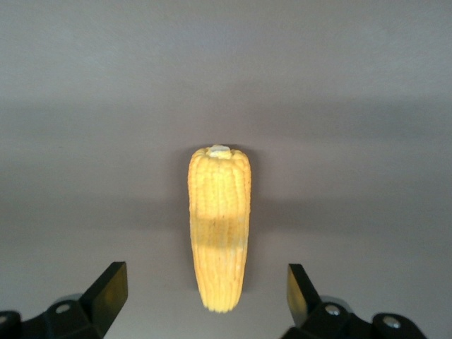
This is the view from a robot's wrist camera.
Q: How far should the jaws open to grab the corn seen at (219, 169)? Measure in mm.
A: 47 millimetres
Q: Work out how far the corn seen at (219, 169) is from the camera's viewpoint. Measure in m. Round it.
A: 0.20 metres
